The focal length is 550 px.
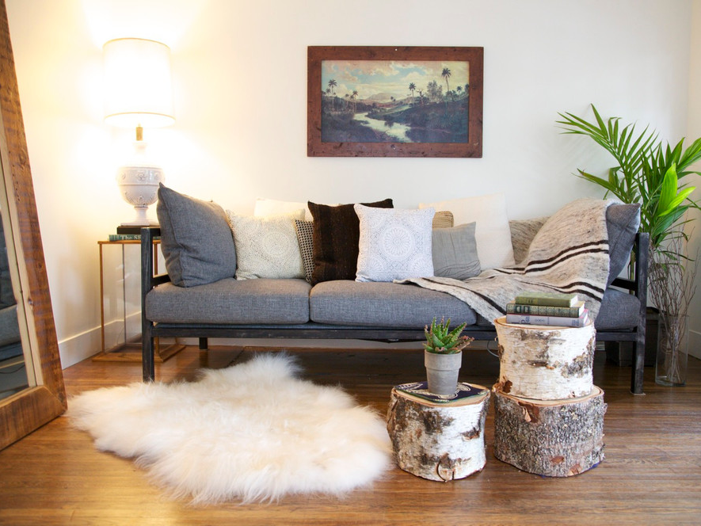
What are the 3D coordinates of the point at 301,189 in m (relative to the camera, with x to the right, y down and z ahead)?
(-0.31, -0.47, 3.54)

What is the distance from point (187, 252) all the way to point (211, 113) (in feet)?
4.29

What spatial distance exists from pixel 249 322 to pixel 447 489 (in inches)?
49.4

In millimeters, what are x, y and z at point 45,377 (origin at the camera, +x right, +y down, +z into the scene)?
(-1191, 447, 2176)

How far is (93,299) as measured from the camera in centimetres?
333

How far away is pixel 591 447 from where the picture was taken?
66.7 inches

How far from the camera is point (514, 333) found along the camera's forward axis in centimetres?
175

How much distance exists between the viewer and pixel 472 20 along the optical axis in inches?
135

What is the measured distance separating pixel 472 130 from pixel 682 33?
55.9 inches

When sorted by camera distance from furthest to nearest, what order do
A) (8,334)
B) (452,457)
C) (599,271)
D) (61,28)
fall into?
(61,28)
(599,271)
(8,334)
(452,457)

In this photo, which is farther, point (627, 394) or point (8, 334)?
point (627, 394)

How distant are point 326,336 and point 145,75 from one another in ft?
6.29

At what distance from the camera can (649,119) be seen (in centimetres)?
340

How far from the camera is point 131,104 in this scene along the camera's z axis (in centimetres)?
320

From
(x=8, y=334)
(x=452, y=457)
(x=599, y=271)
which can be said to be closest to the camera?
(x=452, y=457)

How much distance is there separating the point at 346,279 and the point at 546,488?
5.03ft

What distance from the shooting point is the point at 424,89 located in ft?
11.3

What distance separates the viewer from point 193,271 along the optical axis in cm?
260

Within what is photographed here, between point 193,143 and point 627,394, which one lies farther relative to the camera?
point 193,143

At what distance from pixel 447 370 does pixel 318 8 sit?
2691 millimetres

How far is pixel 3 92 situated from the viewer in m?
2.13

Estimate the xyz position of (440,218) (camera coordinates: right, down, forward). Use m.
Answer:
(0.52, -0.26, 3.14)
